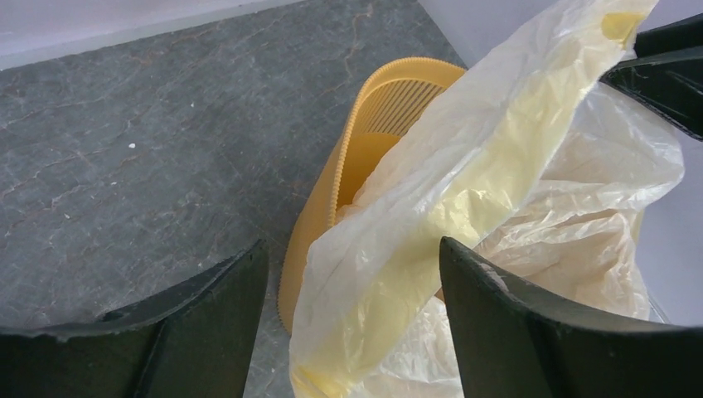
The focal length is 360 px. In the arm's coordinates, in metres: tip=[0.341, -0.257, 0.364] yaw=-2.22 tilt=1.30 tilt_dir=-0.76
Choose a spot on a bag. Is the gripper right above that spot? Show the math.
Bag: pixel (414, 215)
Where the gripper would land: (352, 244)
Gap right in the image ≈ 0.019 m
Gap up in the image ≈ 0.008 m
Image right, in the arm's axes = (cos(yaw), sin(yaw)) = (cos(-2.22), sin(-2.22)) = (-0.605, -0.797)
Image up, in the arm's axes = (-sin(yaw), cos(yaw)) = (0.797, -0.605)
Move = gap right * image right + gap up * image up = 0.019 * (-0.605, -0.797) + 0.008 * (0.797, -0.605) = (-0.005, -0.020) m
New position = tip + move = (0.341, -0.257) + (-0.005, -0.020) = (0.336, -0.277) m
Length of the move = sqrt((-0.005)^2 + (-0.020)^2) = 0.021 m
Lined up (within 0.02 m)? 0.021 >= 0.02, so no
